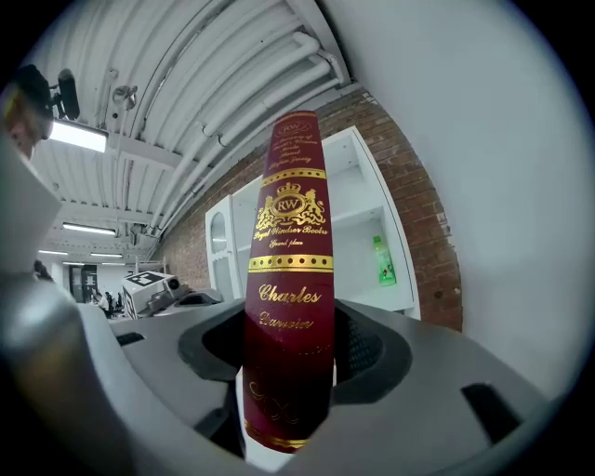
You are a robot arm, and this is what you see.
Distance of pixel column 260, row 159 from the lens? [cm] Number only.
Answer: 111.4
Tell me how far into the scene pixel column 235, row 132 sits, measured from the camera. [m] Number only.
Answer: 0.906
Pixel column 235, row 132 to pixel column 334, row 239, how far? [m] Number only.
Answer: 1.074
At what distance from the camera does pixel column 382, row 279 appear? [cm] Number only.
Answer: 51.2
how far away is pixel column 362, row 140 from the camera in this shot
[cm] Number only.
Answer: 42.3
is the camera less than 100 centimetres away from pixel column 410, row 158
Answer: yes
